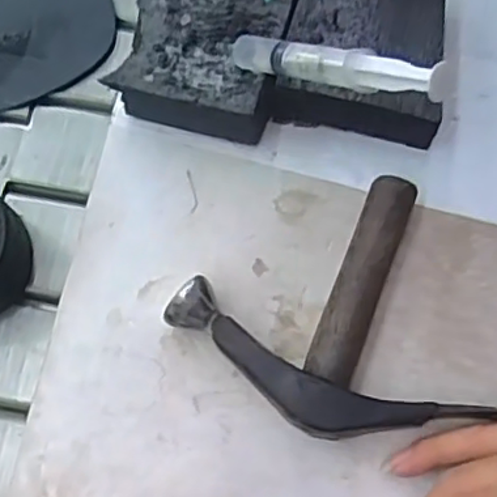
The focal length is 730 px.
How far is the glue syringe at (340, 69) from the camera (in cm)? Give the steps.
Opposite edges: (231, 52), (449, 83)
Actual span ≈ 10.2 cm
Span in the image = √((449 - 231)² + (83 - 52)²) = 220 px
Depth = focal length · actual span / span in the image = 730 · 10.2 / 220 = 33.8 cm
